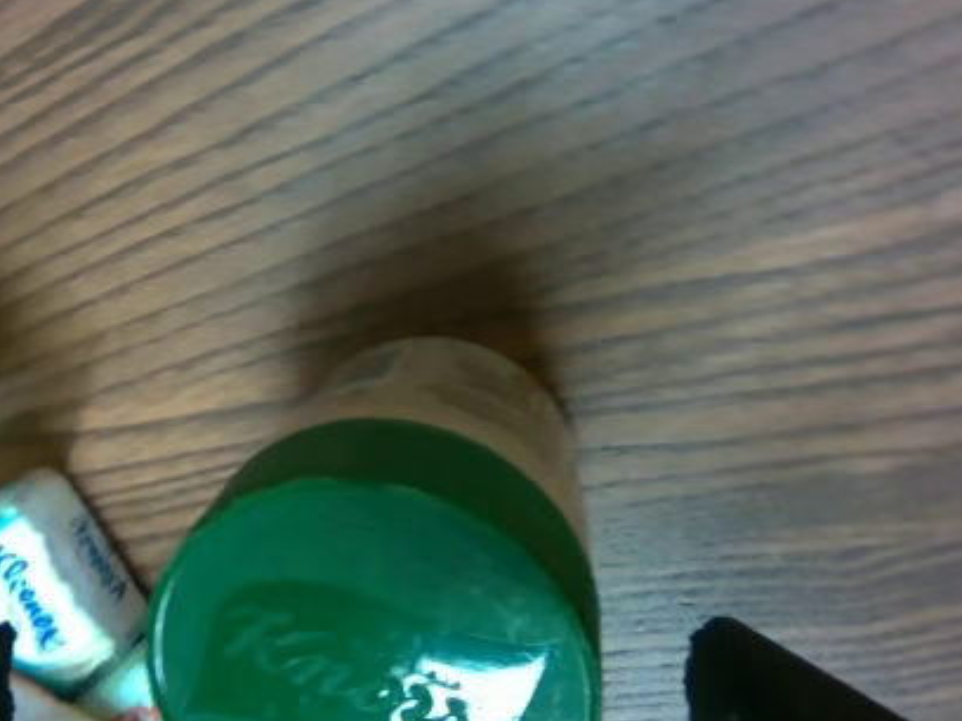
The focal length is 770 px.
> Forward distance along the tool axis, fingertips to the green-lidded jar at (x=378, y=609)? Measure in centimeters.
0.6 centimeters
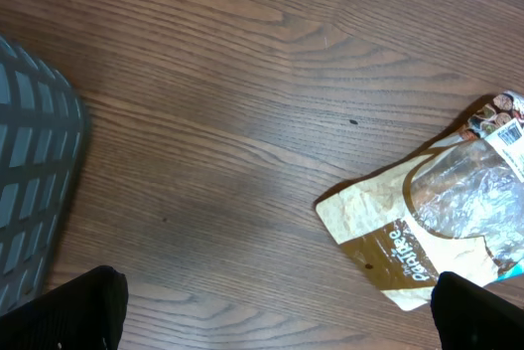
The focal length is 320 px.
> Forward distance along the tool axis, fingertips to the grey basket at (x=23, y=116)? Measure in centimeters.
10.6 centimeters
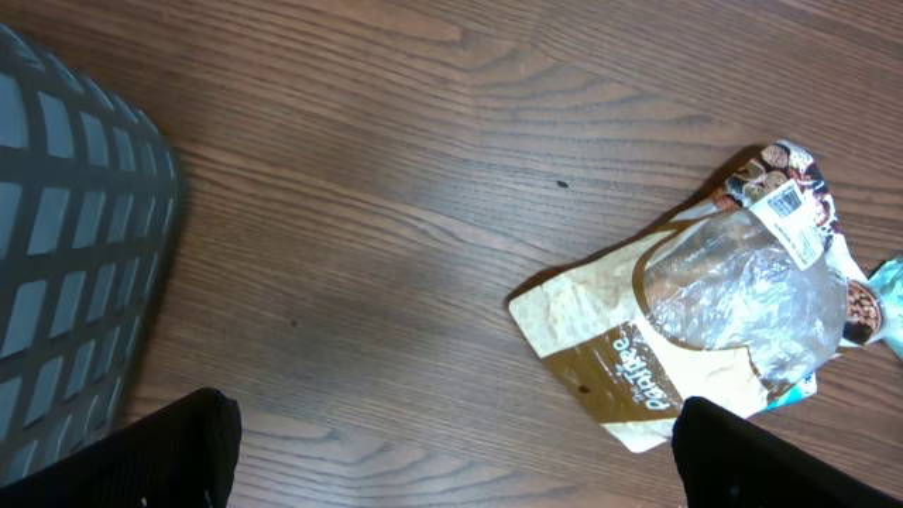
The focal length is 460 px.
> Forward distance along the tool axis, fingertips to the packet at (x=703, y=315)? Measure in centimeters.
16.5 centimeters
